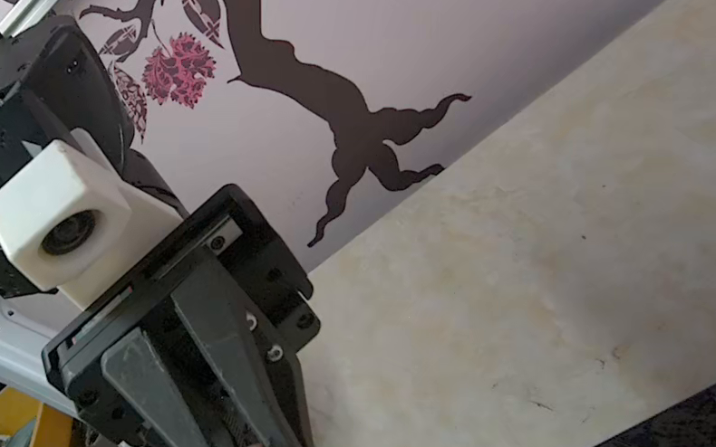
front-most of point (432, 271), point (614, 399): point (614, 399)
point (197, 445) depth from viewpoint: 19 cm
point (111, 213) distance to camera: 16 cm
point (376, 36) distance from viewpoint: 73 cm
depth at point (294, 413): 22 cm
